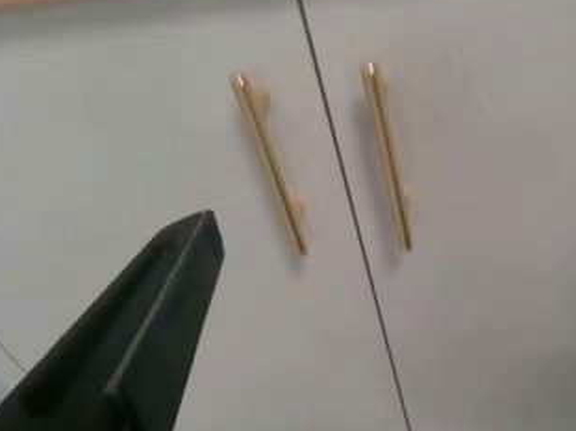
How far into the scene is pixel [532, 328], counting from the camera (centimeters)?
The camera is 50.3 cm from pixel [532, 328].
Range to pixel [356, 428] (centimeters)?
The camera is 66.8 cm from pixel [356, 428].
how far pixel [310, 208] from pixel [536, 224]
Measure in centimeters.
Around 16.9 cm, point to point.
Find the depth of pixel [243, 154]. Measure in centimeters.
Roughly 43.6 cm from the viewpoint.
Distance from pixel [356, 428] to pixel [243, 154] (centimeters)?
Best guess: 38.0 cm.
need distance pixel [532, 328] to pixel [263, 326]
Measure in centimeters.
I get 24.5 cm.
What's the distance to pixel [536, 224] from the camera position (centimeters)?
Depth: 42.7 cm.
